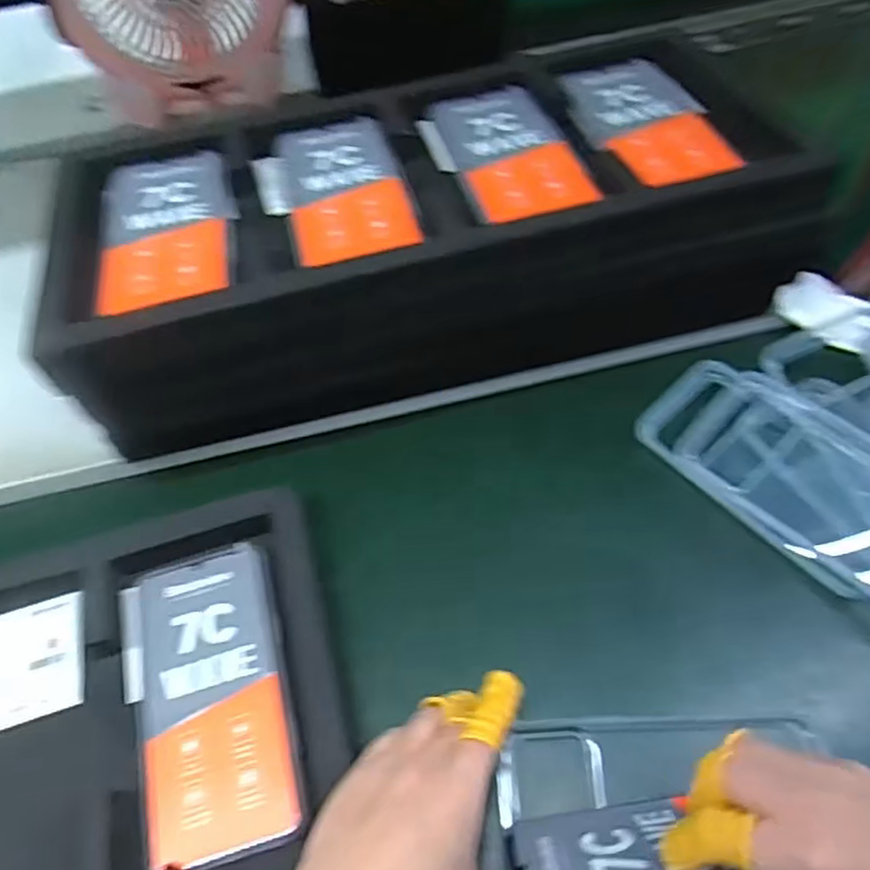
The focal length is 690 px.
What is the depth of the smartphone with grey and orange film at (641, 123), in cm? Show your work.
Edges: (559, 79), (744, 165)
Real span ≈ 13.9 cm
Apparent span = √((744 - 559)² + (165 - 79)²) = 204 px
Distance from the camera = focal length · real span / apparent span = 690 · 13.9 / 204 = 47.0 cm
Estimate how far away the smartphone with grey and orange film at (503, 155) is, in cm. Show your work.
Edges: (430, 107), (602, 198)
Real span ≈ 13.4 cm
Apparent span = √((602 - 430)² + (198 - 107)²) = 195 px
Distance from the camera = focal length · real span / apparent span = 690 · 13.4 / 195 = 47.4 cm
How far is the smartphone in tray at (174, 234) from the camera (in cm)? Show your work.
Edges: (165, 159), (165, 303)
Real span ≈ 9.3 cm
Apparent span = 303 - 159 = 144 px
Distance from the camera = focal length · real span / apparent span = 690 · 9.3 / 144 = 44.6 cm
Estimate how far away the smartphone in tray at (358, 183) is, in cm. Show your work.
Edges: (335, 124), (365, 256)
Real span ≈ 9.2 cm
Apparent span = √((365 - 335)² + (256 - 124)²) = 135 px
Distance from the camera = focal length · real span / apparent span = 690 · 9.2 / 135 = 47.0 cm
